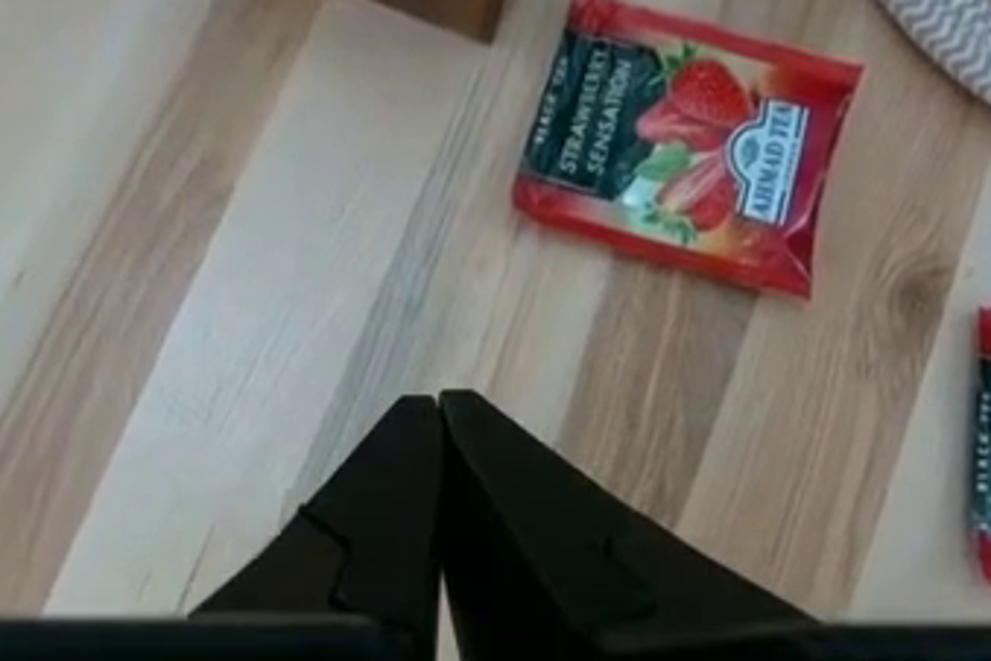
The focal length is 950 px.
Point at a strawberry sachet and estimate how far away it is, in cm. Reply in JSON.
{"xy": [691, 115], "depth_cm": 23.8}
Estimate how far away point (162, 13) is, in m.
0.25
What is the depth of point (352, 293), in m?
0.24
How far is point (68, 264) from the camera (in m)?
0.24
